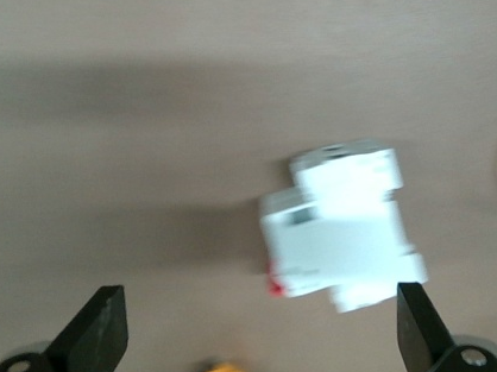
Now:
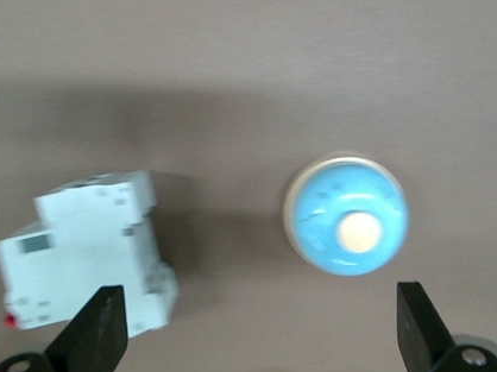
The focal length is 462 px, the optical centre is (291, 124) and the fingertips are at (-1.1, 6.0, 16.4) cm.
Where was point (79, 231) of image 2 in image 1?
[343, 201]
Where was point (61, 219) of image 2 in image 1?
[325, 190]
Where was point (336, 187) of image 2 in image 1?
out of view
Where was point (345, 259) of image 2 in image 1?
out of view
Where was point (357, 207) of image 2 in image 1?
out of view
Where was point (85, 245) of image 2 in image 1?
[348, 215]
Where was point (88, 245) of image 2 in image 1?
[351, 214]
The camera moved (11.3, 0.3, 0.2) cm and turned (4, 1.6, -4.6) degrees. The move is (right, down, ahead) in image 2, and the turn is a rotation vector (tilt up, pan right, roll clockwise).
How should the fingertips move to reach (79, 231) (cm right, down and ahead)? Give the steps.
Same point in image 1: (343, 201)
Lens distortion: small
Without the rotation = (343, 201) rotated by (-4, -1.6, 4.6) degrees = (323, 238)
Shift in x = 323 - 79 = 244 px
Pixels from centre = 323 - 291 = 32 px
Depth = (focal length * move right - pixels from centre * move ahead) / shift = (462 * 11.3 - 32 * 0.2) / 244 = (5220.6 - 6.4) / 244 = 5214.2 / 244 = 21.4 cm
Right of the camera = (x - centre x) * depth / focal length = (79 - 291) * 21.4 / 462 = -9.8 cm
Down from the camera = (y - centre y) * depth / focal length = (231 - 124) * 21.4 / 462 = 5.0 cm
Offset = (right, down, depth) - fingertips = (-9.8, 5.0, 21.4) - (-1.1, 6.0, 16.4) = (-8.7, -1.0, 5.0) cm
Between the fingers? no
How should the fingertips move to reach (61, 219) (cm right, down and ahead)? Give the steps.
Same point in image 1: (325, 190)
Lens distortion: small
Without the rotation = (325, 190) rotated by (-4, -1.6, 4.6) degrees = (306, 225)
Shift in x = 306 - 61 = 245 px
Pixels from centre = 306 - 291 = 15 px
Depth = (focal length * move right - pixels from centre * move ahead) / shift = (462 * 11.3 - 15 * 0.2) / 245 = (5220.6 - 3) / 245 = 5217.6 / 245 = 21.3 cm
Right of the camera = (x - centre x) * depth / focal length = (61 - 291) * 21.3 / 462 = -10.6 cm
Down from the camera = (y - centre y) * depth / focal length = (219 - 124) * 21.3 / 462 = 4.4 cm
Offset = (right, down, depth) - fingertips = (-10.6, 4.4, 21.3) - (-1.1, 6.0, 16.4) = (-9.5, -1.6, 4.9) cm
Between the fingers? no
